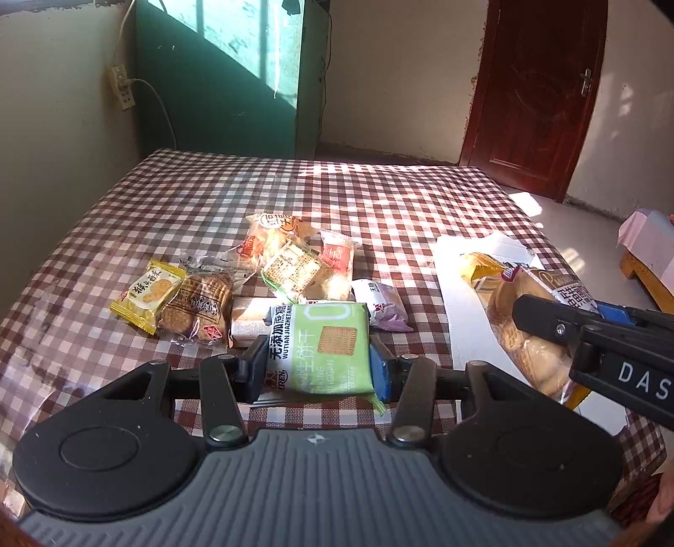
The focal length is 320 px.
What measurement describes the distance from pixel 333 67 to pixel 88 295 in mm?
1569

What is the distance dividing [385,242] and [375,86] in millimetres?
1382

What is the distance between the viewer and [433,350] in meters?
0.295

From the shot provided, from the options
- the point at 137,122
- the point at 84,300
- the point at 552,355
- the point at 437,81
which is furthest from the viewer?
the point at 437,81

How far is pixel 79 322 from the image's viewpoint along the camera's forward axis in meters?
0.271

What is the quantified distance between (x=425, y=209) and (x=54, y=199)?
35.30 inches

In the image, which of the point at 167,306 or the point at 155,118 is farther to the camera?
the point at 155,118

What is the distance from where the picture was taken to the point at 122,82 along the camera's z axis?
70.5 centimetres

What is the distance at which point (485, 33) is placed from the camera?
3.779 ft

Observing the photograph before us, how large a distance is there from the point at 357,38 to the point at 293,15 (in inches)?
32.27

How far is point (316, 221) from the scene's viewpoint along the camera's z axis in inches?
18.48

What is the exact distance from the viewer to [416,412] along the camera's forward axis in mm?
67

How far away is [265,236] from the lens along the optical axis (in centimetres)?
34.9

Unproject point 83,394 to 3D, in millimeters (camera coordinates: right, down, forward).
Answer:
(-219, 120, 210)

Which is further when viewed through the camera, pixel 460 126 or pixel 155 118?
pixel 460 126

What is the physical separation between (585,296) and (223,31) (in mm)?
1003

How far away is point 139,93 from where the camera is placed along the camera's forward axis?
2.659 ft

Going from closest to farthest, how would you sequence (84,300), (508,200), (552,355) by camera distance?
(552,355), (84,300), (508,200)

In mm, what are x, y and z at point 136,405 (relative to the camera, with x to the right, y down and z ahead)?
(-46, 35, 62)

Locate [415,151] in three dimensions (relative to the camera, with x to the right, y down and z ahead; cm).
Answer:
(56.3, -66.9, 169.3)

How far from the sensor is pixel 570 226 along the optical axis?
1.492 metres

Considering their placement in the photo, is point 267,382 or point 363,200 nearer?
point 267,382

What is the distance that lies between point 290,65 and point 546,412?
37.14 inches
